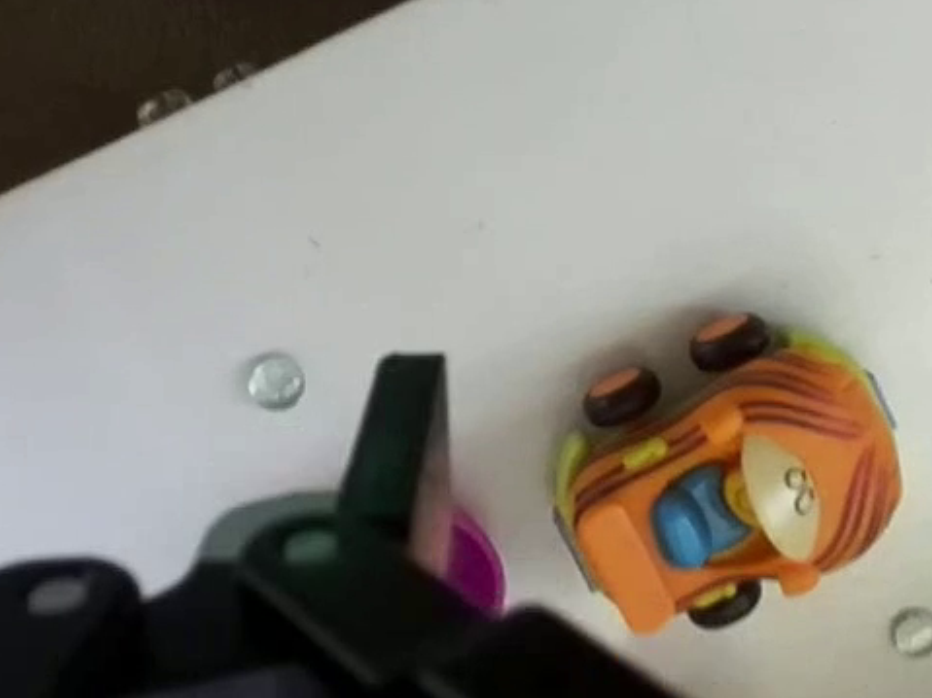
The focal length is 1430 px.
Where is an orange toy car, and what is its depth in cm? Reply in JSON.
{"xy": [724, 496], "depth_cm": 45.5}
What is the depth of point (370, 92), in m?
0.49
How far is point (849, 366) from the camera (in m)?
0.48
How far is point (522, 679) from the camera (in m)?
0.09
